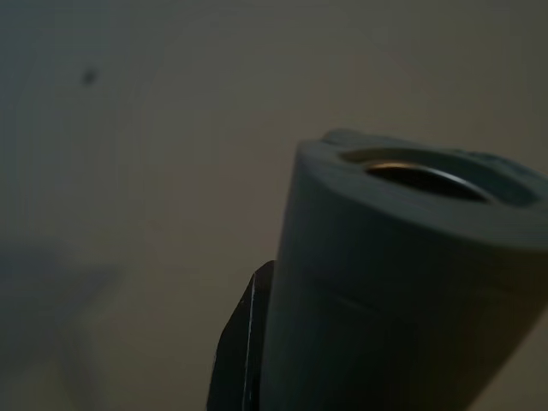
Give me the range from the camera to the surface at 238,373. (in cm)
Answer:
6.4 centimetres from the camera.
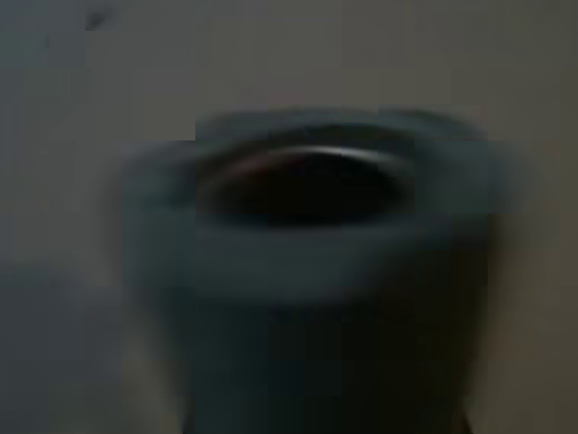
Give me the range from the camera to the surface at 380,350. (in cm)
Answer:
16.2 centimetres from the camera.
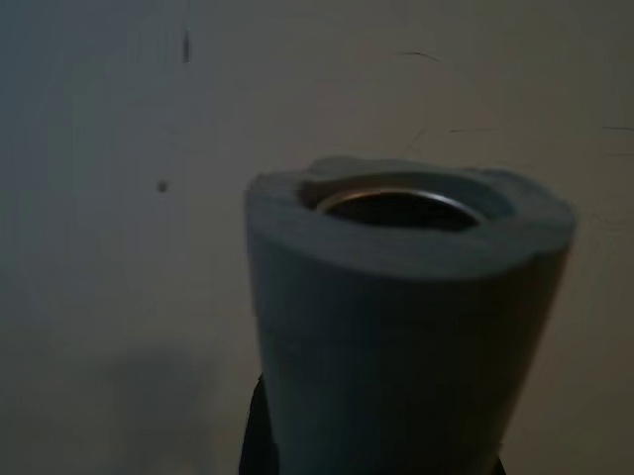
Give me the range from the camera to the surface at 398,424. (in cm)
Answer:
7.5 centimetres from the camera.
